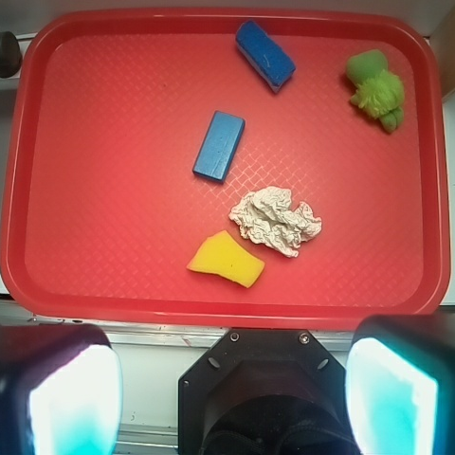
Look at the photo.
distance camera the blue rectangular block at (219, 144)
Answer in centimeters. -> Approximately 29.8 cm
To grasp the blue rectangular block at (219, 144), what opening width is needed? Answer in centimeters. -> Approximately 3.1 cm
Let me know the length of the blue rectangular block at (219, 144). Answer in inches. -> Approximately 2.6 in
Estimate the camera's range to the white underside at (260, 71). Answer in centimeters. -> Approximately 30.7 cm
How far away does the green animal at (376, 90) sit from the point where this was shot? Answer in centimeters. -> Approximately 28.5 cm
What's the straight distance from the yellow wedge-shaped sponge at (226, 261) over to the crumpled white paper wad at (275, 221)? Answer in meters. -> Approximately 0.058 m
